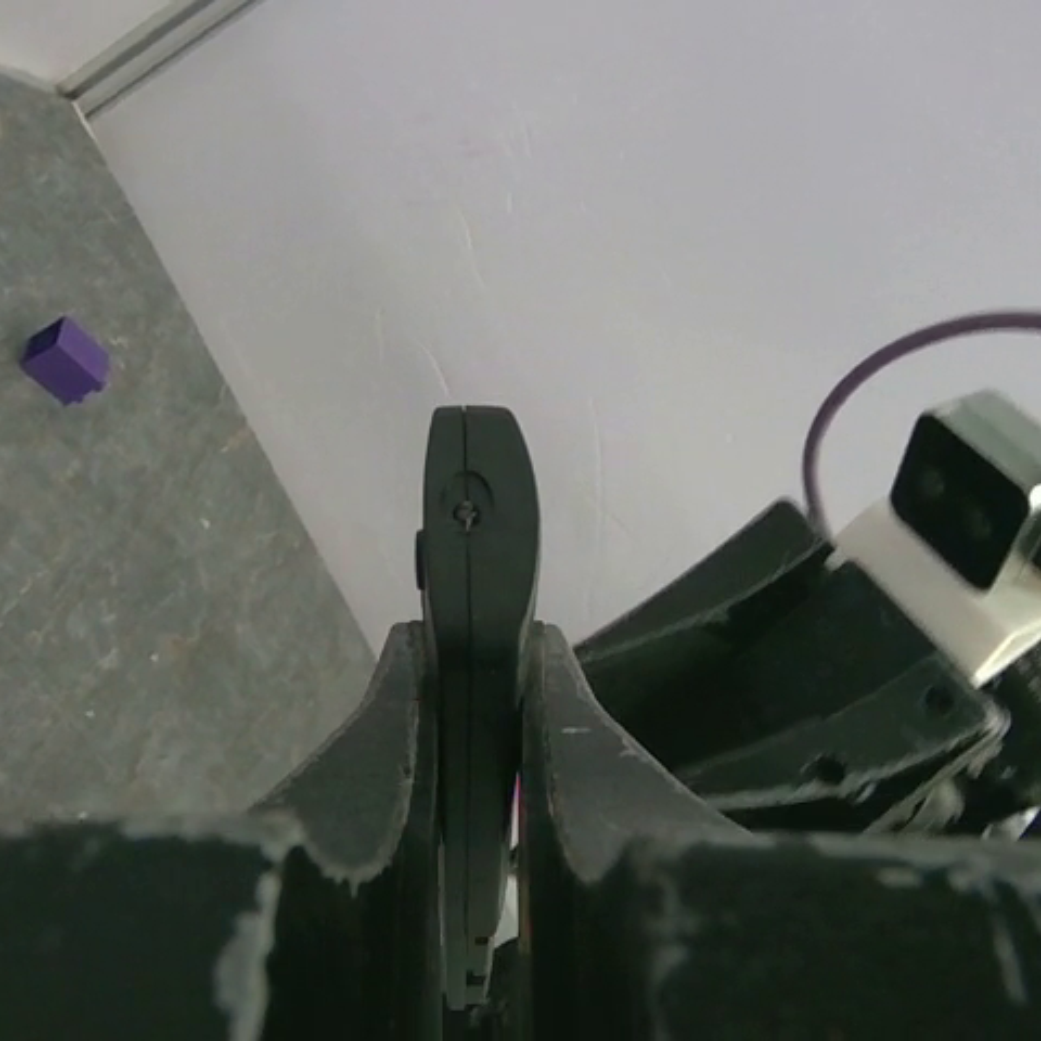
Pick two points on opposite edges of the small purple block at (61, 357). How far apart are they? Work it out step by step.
Real size ≈ 4.8 cm
Edges: (37, 333), (95, 391)
Size in pixels = √((95 - 37)² + (391 - 333)²) = 82 px
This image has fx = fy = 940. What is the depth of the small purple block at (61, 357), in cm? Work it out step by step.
Distance from the camera = focal length × real size / size in pixels = 940 × 4.8 / 82 = 55.0 cm
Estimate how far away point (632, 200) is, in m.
0.77
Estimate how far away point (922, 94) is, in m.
0.72
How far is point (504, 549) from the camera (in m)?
0.11
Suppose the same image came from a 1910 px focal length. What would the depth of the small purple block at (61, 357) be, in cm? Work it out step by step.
Distance from the camera = focal length × real size / size in pixels = 1910 × 4.8 / 82 = 111.8 cm
